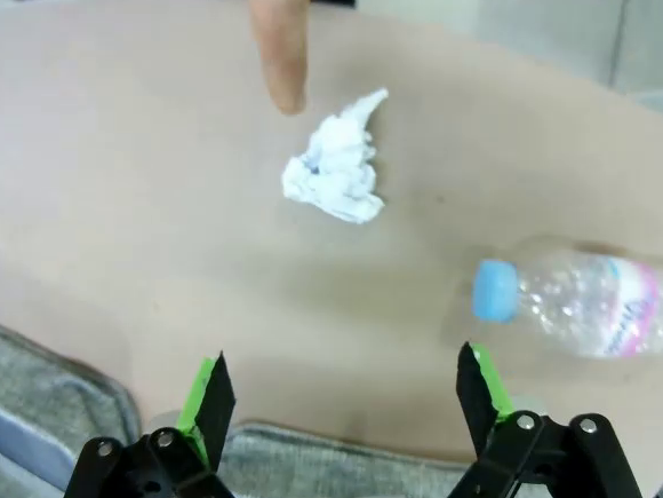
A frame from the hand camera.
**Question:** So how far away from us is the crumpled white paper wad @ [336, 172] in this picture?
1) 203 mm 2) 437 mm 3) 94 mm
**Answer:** 1)

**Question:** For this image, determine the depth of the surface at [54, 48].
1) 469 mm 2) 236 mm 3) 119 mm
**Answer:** 2)

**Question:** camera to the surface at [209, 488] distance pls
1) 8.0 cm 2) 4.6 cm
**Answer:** 1)

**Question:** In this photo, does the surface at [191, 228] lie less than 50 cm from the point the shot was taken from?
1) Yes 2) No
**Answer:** 1)

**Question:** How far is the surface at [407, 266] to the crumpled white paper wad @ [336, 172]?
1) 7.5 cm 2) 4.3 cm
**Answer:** 1)

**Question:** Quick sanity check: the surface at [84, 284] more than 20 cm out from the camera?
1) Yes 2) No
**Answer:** 1)

